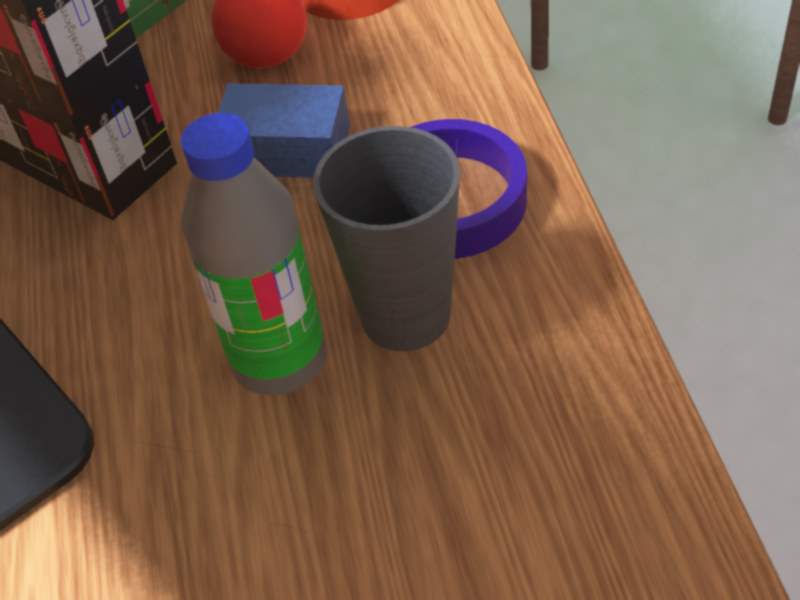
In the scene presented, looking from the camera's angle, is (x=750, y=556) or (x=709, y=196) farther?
(x=709, y=196)

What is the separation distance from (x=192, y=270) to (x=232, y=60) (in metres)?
0.193

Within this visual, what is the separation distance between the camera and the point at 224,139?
497 mm

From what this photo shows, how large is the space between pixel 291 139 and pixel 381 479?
0.747 feet

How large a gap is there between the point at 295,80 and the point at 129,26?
0.151 meters

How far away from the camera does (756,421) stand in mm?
1378

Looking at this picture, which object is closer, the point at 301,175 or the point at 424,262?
the point at 424,262

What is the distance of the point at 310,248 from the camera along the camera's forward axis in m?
0.671

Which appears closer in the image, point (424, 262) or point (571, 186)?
point (424, 262)

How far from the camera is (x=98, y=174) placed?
2.207 feet

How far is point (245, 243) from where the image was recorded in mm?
518

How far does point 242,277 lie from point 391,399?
114mm

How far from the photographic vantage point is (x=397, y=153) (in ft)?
1.903

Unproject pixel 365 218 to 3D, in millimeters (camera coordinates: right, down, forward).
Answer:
(-18, -43, 604)

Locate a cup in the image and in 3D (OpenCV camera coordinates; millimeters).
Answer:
(400,255), at (0, -21, 544)

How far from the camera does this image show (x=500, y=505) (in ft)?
1.809

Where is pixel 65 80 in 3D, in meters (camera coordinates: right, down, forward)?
(-0.182, -0.120, 0.622)

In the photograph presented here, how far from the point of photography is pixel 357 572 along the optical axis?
536mm
